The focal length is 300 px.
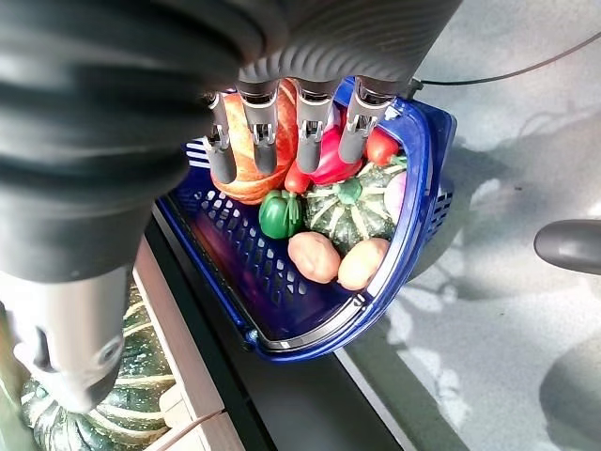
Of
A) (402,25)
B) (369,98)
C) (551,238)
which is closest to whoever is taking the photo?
(402,25)

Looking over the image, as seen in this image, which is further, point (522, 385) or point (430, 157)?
point (522, 385)

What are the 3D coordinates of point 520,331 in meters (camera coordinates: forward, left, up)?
(0.510, -0.398, -0.152)

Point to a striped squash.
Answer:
(346,214)

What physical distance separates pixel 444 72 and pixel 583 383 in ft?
1.829

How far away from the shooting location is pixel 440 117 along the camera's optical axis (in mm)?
221

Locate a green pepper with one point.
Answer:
[276,214]

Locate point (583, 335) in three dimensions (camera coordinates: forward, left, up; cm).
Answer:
(45.7, -45.7, -14.5)

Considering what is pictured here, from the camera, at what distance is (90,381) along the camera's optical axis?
0.065 meters

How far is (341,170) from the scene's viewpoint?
1.418 feet

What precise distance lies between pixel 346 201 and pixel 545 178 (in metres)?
0.317

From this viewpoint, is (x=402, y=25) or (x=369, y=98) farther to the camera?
(x=369, y=98)

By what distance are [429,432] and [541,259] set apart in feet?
1.312

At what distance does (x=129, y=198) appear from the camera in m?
0.048

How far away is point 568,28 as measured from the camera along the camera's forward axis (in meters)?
0.436

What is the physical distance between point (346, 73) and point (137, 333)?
1.168 ft

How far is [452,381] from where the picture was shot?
58.5cm

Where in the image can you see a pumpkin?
[245, 174]

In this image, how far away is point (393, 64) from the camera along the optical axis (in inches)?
3.27

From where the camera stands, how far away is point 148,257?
1.322 ft
